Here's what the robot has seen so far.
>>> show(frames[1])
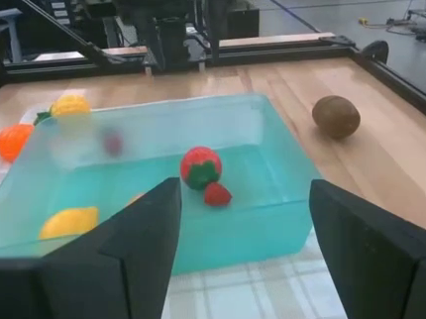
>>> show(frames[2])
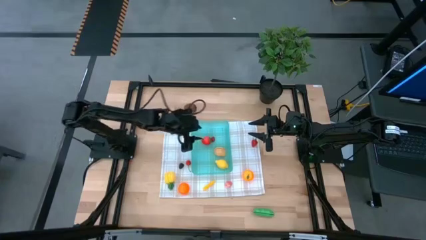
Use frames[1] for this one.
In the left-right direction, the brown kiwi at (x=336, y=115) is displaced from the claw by 13.7 cm to the right.
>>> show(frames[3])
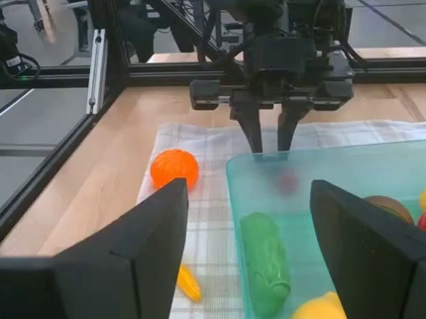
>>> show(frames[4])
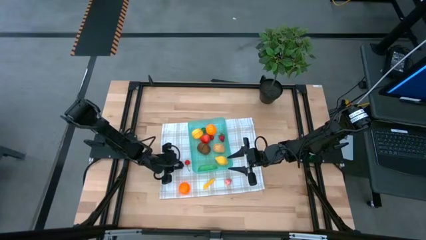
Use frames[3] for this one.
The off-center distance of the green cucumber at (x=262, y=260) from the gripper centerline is 2.4 cm to the right.
